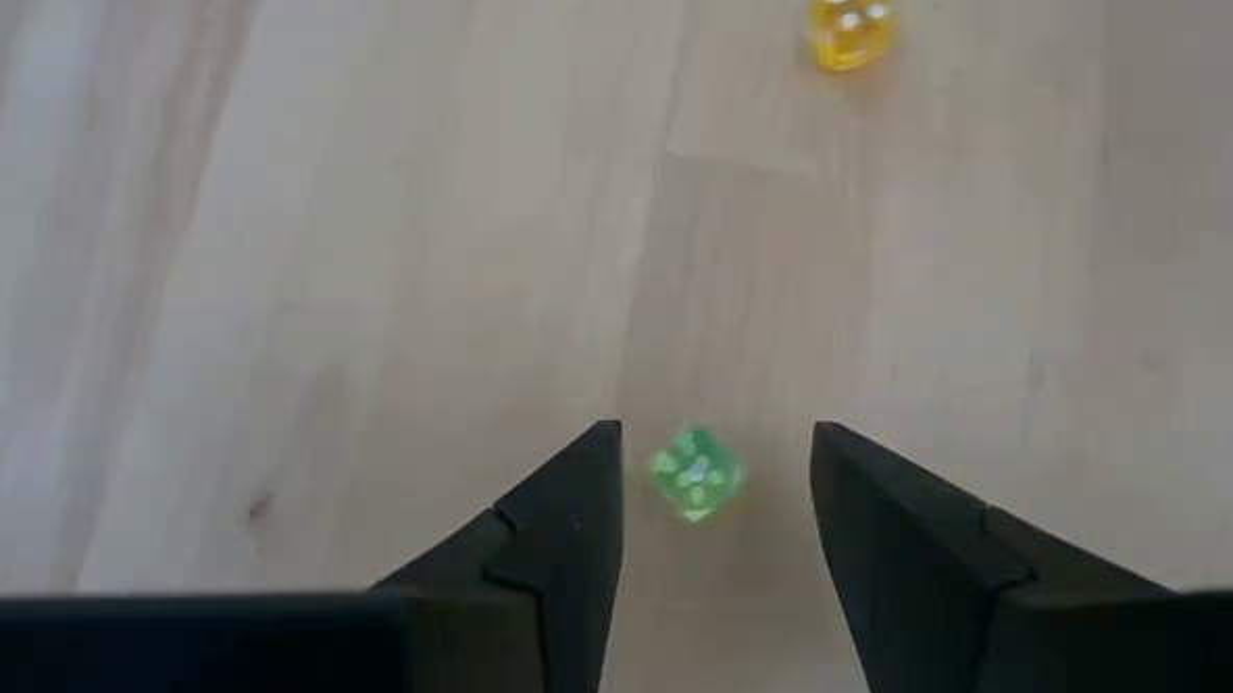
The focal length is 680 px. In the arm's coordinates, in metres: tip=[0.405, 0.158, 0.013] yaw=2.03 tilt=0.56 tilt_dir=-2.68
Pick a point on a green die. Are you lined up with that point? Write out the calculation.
Green die: pixel (692, 475)
Where the gripper would land: (720, 453)
Error right in the picture ≈ -0.005 m
Error up in the picture ≈ -0.004 m
Picture right, in the arm's axes = (cos(yaw), sin(yaw)) = (cos(2.03), sin(2.03)) = (-0.443, 0.896)
Picture up, in the arm's axes = (-sin(yaw), cos(yaw)) = (-0.896, -0.443)
Move = error right · picture right + error up · picture up = -0.005 · (-0.443, 0.896) + (-0.004) · (-0.896, -0.443) = (0.006, -0.003) m
Goal = tip + move = (0.405, 0.158) + (0.006, -0.003) = (0.411, 0.155) m
Length of the move = √(0.006² + (-0.003)²) = 0.007 m
Lined up (within 0.02 m)? 0.007 < 0.02, so yes
